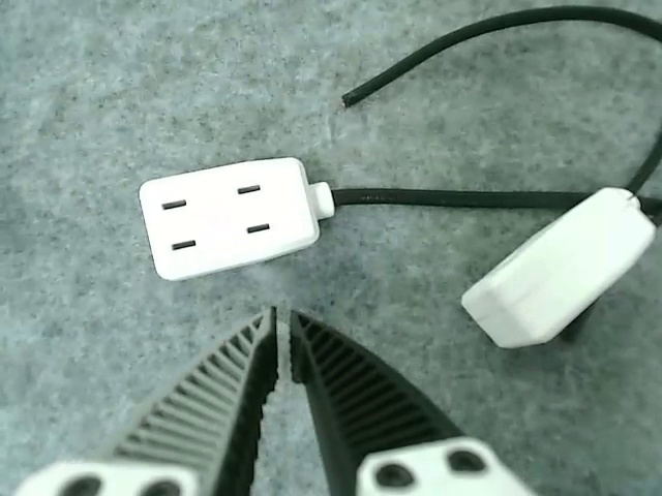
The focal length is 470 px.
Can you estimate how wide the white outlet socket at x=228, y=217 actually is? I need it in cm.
I'd say 2.9 cm.

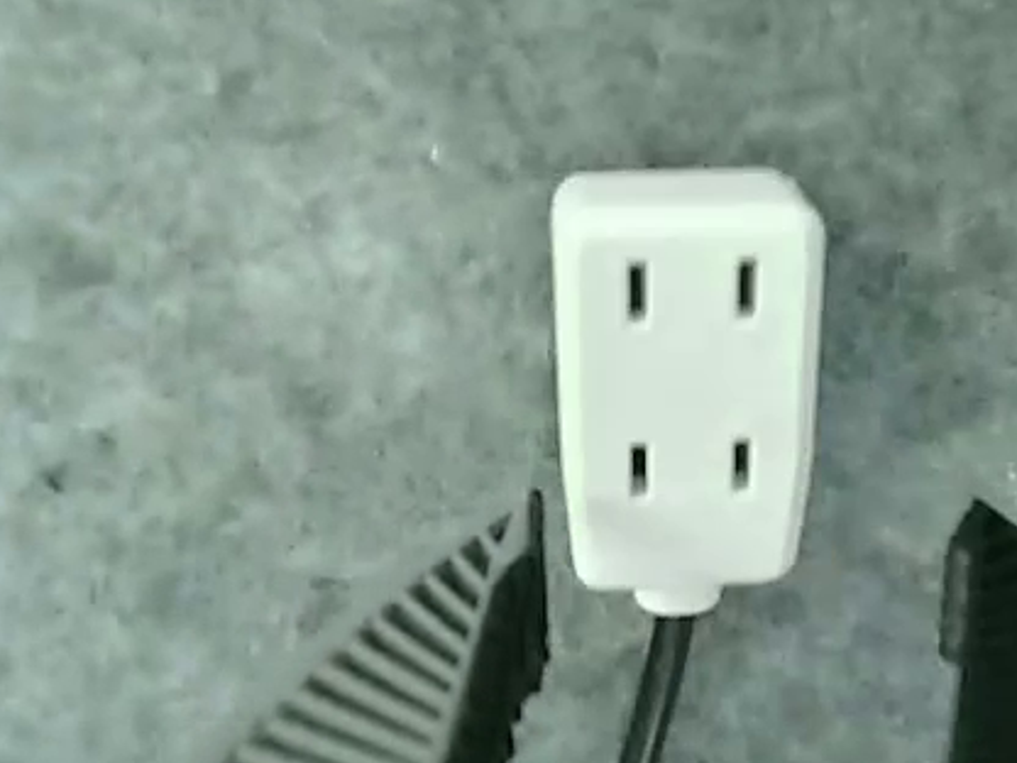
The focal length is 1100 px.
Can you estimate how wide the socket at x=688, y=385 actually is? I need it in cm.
I'd say 2.9 cm.

